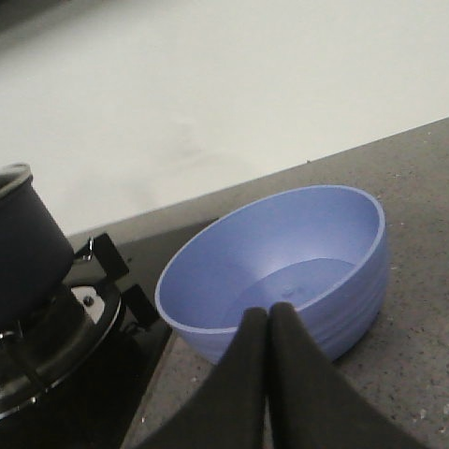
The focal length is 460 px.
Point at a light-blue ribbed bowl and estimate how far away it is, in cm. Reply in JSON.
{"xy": [307, 247], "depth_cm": 34.8}
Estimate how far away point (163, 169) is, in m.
0.629
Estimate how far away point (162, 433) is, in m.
0.064
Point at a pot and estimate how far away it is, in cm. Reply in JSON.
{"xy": [20, 254], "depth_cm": 33.6}
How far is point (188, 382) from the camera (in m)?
0.314
